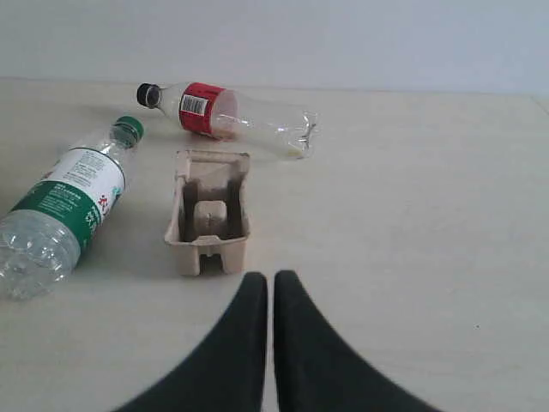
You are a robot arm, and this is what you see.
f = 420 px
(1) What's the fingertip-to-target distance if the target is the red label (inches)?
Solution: I'd put it at 16.5 in.
